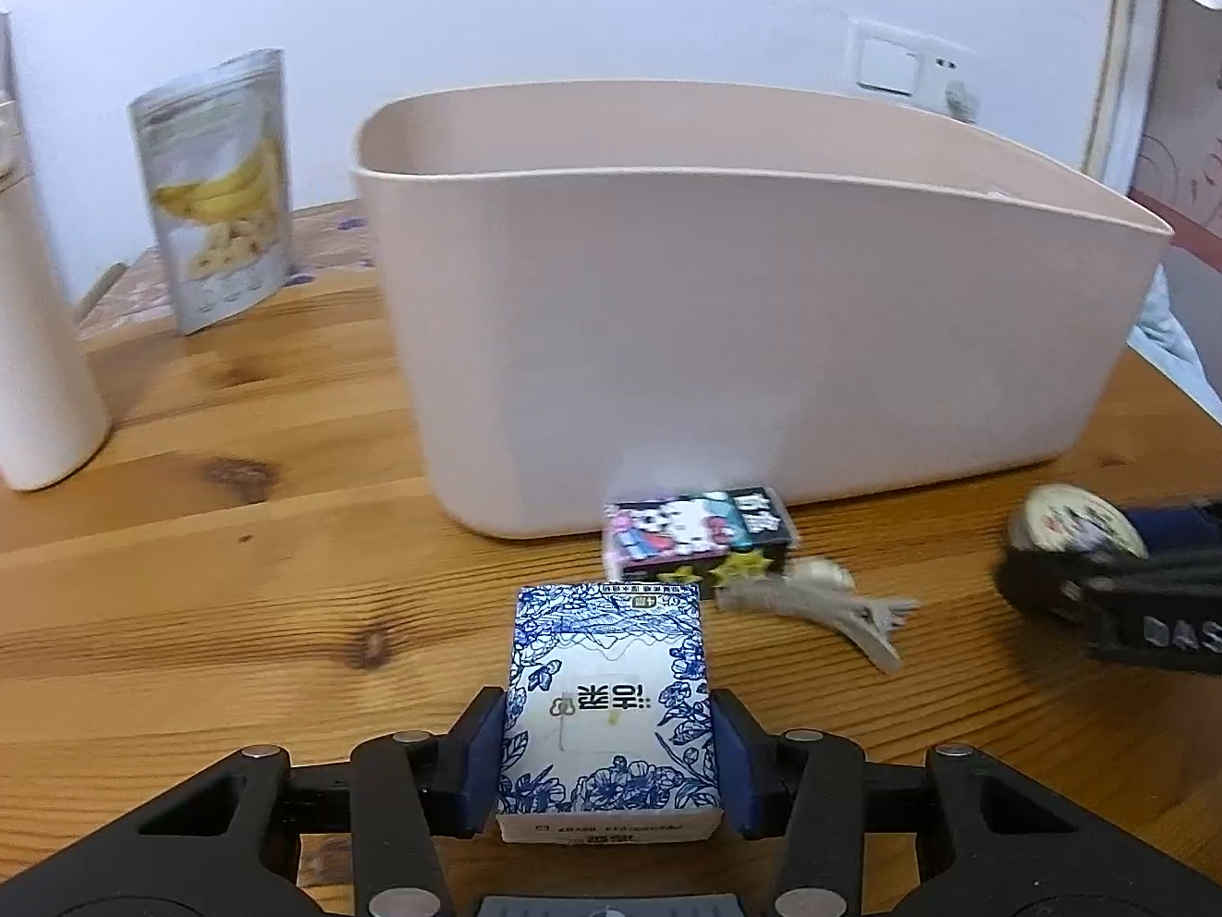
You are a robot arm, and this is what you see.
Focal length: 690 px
The width of the small cartoon-printed box at column 714, row 538 is 2.9 cm.
In this photo, of the blue-and-white tissue pack at column 607, row 729 and the small cartoon-printed box at column 714, row 538, the one closer to the camera is the blue-and-white tissue pack.
At full length, the small cartoon-printed box at column 714, row 538 measures close to 5.5 cm.
